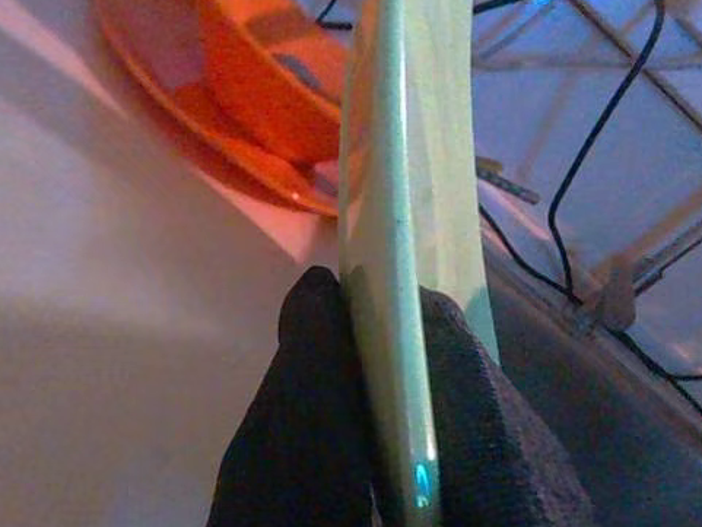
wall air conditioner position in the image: Can't see any wall air conditioner
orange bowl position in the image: (259, 54)
